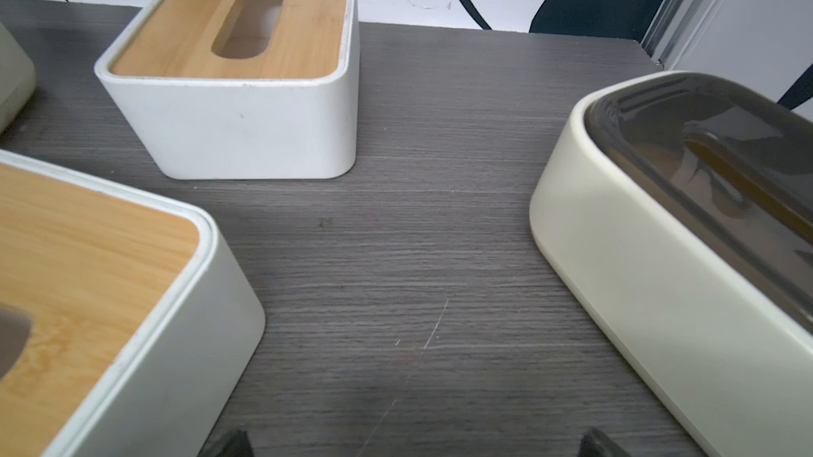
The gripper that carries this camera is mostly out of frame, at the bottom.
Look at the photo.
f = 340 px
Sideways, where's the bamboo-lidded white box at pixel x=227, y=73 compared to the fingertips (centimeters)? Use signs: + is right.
-9.8
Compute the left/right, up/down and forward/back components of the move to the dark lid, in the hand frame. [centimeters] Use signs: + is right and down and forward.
[14.6, -4.4, 6.3]
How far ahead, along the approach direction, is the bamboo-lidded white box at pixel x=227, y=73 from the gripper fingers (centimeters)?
12.7
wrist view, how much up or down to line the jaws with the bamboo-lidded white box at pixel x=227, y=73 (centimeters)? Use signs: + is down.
-8.7
